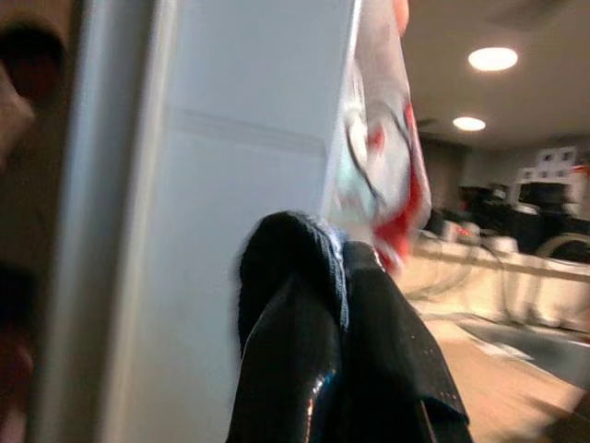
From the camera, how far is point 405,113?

38.3 cm

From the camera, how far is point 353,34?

29.8 cm

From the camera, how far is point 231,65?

27.1 cm

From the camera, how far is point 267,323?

6.5 cm

